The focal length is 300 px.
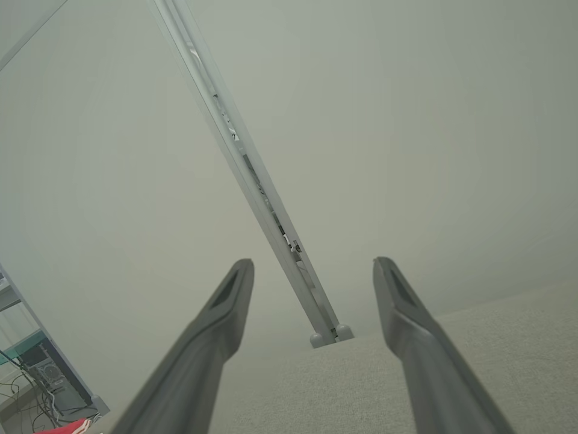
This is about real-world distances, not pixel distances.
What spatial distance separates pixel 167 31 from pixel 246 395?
0.757 meters

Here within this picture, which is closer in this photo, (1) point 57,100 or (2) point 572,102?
(2) point 572,102

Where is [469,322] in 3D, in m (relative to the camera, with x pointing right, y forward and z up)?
(0.245, 0.378, -0.143)

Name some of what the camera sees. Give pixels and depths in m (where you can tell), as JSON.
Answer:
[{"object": "computer", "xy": [44, 373], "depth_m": 1.399}, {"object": "garment", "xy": [66, 428]}]

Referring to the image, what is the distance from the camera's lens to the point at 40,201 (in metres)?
0.952

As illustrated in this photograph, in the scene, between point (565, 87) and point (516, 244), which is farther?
point (516, 244)

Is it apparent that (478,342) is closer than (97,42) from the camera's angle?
Yes

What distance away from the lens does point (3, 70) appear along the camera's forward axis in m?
0.867

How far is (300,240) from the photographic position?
743 millimetres

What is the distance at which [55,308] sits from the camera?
41.71 inches

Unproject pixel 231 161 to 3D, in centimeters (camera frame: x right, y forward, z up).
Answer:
(-13.8, 73.6, 13.1)

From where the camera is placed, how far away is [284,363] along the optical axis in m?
0.488

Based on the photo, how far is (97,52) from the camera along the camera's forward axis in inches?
30.22

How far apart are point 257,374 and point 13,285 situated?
44.11 inches

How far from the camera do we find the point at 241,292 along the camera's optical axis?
0.090 metres

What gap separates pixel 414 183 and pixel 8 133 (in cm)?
115.0

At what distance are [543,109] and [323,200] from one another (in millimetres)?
455

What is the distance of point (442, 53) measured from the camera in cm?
55.3
